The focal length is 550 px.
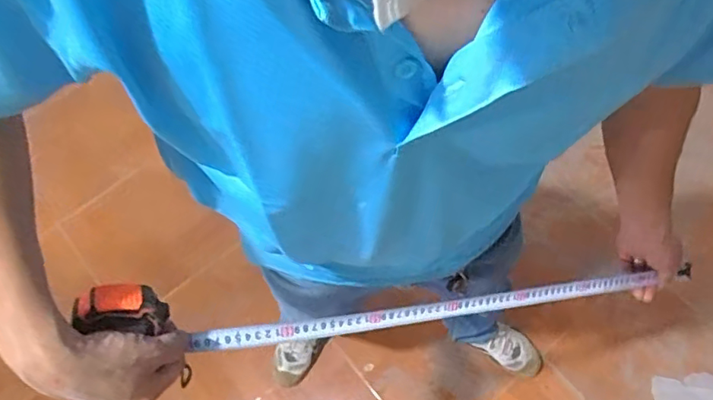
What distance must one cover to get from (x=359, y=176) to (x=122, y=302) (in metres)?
0.269

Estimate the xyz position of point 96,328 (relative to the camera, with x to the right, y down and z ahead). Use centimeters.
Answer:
(-21.2, 10.7, 47.9)

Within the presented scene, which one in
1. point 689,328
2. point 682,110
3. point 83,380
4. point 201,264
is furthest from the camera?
point 201,264

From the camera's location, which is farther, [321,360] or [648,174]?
[321,360]

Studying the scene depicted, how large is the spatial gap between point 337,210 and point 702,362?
1251 millimetres

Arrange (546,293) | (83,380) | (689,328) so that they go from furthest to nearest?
1. (689,328)
2. (546,293)
3. (83,380)

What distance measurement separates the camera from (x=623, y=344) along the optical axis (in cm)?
131.3

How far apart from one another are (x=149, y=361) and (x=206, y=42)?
322mm

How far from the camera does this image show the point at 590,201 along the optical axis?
1.261m

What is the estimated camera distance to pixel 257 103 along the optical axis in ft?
0.960

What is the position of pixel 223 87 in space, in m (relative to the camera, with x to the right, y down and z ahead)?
(-0.064, -0.055, 0.287)

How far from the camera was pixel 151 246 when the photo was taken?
5.234 feet

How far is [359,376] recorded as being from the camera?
1.391m

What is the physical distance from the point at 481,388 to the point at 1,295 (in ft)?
3.821

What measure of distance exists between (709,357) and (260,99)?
1372 mm

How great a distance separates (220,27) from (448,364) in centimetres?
126.8

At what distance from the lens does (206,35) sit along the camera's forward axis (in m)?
0.264

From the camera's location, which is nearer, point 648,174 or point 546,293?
point 648,174

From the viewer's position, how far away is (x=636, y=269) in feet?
2.432

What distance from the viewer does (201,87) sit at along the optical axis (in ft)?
0.953

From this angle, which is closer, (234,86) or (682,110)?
(234,86)

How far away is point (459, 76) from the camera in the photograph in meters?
0.268

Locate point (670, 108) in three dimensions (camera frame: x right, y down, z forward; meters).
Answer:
(0.308, -0.090, 0.519)
